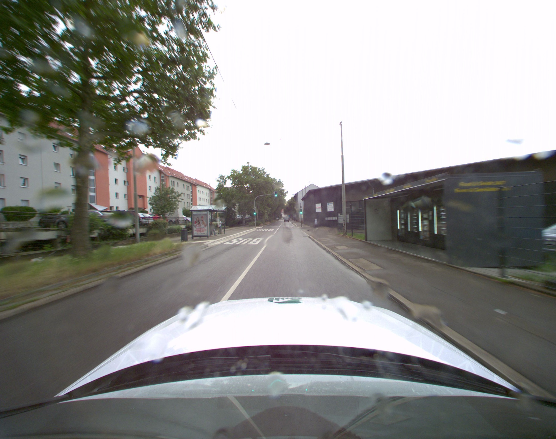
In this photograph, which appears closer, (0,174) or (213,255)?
(213,255)

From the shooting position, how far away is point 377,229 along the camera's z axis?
11770 mm

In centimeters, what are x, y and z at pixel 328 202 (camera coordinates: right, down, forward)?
(665, -228, 2943)

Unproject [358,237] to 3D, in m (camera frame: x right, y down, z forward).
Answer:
(4.79, 1.17, 13.02)

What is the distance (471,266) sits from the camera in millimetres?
6079

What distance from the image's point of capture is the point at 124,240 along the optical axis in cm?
1678

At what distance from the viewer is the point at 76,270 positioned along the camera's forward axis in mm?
5209

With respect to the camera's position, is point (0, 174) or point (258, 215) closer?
point (0, 174)

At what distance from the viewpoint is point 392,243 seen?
463 inches

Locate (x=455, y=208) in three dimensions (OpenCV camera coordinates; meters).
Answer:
(4.75, -0.27, 5.69)

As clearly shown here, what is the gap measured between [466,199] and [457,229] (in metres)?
0.83

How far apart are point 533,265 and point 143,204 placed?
55.6m

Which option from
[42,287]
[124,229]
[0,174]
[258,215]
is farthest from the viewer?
[258,215]

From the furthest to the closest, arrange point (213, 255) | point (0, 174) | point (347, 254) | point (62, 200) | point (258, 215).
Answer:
point (258, 215) → point (62, 200) → point (0, 174) → point (213, 255) → point (347, 254)

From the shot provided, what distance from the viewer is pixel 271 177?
5165 centimetres

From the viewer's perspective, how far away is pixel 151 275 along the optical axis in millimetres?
5960

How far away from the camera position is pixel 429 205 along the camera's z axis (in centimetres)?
855

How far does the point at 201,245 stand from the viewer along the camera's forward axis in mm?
11549

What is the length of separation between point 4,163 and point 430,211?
40519mm

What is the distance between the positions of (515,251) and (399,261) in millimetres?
2895

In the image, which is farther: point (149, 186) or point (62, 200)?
point (149, 186)

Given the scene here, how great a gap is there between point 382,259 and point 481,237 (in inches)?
102

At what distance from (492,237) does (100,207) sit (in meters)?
46.0
